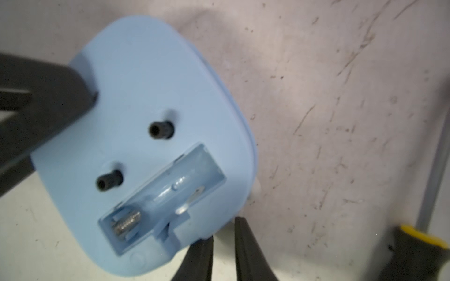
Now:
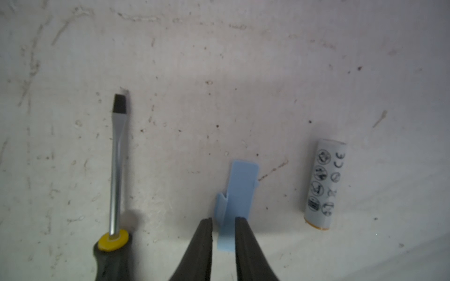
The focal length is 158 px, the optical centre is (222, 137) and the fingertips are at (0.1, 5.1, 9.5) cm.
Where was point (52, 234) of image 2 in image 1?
[322, 210]
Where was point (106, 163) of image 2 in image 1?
[409, 147]
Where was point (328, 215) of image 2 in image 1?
out of view
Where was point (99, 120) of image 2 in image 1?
[418, 99]
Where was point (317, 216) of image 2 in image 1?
out of view
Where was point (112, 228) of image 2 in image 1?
[415, 221]
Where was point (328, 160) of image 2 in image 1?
out of view
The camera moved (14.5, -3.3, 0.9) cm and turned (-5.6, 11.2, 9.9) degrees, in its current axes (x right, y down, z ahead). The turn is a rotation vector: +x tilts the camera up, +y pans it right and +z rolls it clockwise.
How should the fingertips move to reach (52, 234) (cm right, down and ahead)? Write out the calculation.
In image 1: (322, 210)
Lens distortion: small
Without the rotation = (322, 210) rotated by (5.6, -11.2, -9.9) degrees = (289, 173)
Parallax in x = 289 - 52 = 237 px
Pixels from centre = 289 - 222 = 67 px
Depth = (focal length × move right - pixels from centre × move ahead) / parallax = (158 × 14.5 - 67 × 0.9) / 237 = (2291 - 60.3) / 237 = 2230.7 / 237 = 9.4 cm
Right of the camera ≈ -10.1 cm
Down from the camera ≈ 5.4 cm
Offset = (right, down, depth) - fingertips = (-10.1, 5.4, 9.4) - (0.1, 5.1, 9.5) = (-10.2, 0.3, -0.1) cm
If I closed now, would that point be between the fingertips? no
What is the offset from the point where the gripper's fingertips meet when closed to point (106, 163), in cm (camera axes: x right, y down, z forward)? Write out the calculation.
In image 1: (409, 147)
Lens distortion: small
Without the rotation = (409, 147) rotated by (5.6, -11.2, -9.9) degrees = (347, 107)
Parallax in x = 347 - 106 = 241 px
Pixels from centre = 347 - 222 = 125 px
Depth = (focal length × move right - pixels from centre × move ahead) / parallax = (158 × 14.5 - 125 × 0.9) / 241 = (2291 - 112.5) / 241 = 2178.5 / 241 = 9.0 cm
Right of the camera = (x - centre x) × depth / focal length = (106 - 222) × 9.0 / 158 = -6.6 cm
Down from the camera = (y - centre y) × depth / focal length = (163 - 137) × 9.0 / 158 = 1.5 cm
Offset = (right, down, depth) - fingertips = (-6.6, 1.5, 9.0) - (0.1, 5.1, 9.5) = (-6.7, -3.6, -0.5) cm
If I closed now, would that point be between the fingertips? no
